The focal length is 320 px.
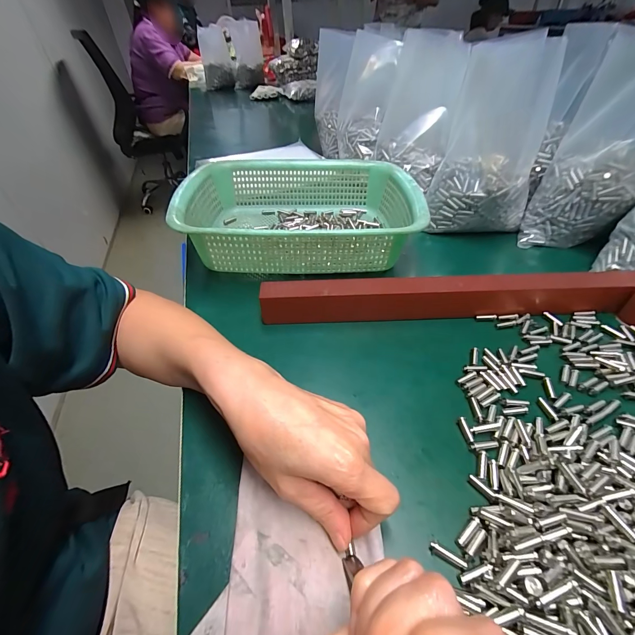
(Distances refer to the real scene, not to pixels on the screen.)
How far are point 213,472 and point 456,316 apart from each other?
0.907 ft

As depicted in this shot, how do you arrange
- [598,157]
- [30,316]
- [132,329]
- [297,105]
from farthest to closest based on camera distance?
[297,105] > [598,157] > [132,329] > [30,316]

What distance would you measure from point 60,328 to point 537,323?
1.395 feet

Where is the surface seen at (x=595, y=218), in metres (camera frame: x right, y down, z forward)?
(0.346, -0.123, 0.402)

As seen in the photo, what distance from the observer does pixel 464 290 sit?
1.066 feet

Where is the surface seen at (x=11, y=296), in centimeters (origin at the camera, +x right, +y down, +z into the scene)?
(-19.0, -1.3, 20.0)

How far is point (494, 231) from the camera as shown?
46.8 centimetres

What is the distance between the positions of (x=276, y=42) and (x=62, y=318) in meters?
1.806

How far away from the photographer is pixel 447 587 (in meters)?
0.121

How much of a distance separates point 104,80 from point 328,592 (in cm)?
259.0

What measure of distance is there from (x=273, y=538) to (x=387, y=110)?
0.634 metres

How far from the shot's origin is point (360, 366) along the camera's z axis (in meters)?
0.304

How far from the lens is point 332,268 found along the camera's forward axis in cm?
38.9

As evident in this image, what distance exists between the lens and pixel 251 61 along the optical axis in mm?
1442

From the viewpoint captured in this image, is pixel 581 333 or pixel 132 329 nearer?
pixel 132 329

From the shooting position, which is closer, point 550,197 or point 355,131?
point 550,197

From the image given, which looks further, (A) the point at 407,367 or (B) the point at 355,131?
(B) the point at 355,131

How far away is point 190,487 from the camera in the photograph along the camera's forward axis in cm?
22.5

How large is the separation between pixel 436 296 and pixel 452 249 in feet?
0.682

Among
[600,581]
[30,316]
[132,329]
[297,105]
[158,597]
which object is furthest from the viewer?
[297,105]

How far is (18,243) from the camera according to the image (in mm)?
218

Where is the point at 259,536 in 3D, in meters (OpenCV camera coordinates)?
(-0.036, 0.135, 0.198)

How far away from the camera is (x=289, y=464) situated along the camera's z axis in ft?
0.585
